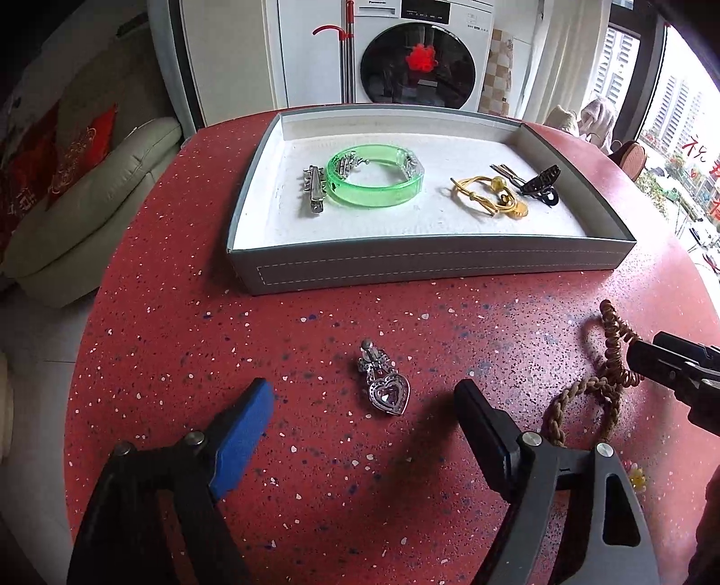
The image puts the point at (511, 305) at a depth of 0.147 m.
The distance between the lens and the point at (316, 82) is 0.866 m.
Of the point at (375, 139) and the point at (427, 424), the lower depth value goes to the point at (427, 424).
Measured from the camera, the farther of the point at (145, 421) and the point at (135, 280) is the point at (135, 280).
